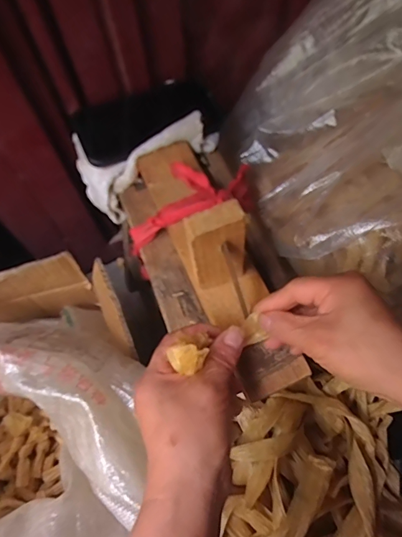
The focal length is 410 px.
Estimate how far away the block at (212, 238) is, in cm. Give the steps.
Edge pixels: (215, 206), (214, 286)
Physical size ≈ 6.6 cm
Apparent size = sqrt((215 - 214)^2 + (286 - 206)^2) = 80 px
Distance from the camera = focal length * physical size / apparent size = 410 * 6.6 / 80 = 33.8 cm
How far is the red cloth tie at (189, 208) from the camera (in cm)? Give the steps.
Edge pixels: (129, 231), (247, 182)
Physical size ≈ 13.3 cm
Apparent size = sqrt((247 - 129)^2 + (231 - 182)^2) = 128 px
Distance from the camera = focal length * physical size / apparent size = 410 * 13.3 / 128 = 42.6 cm
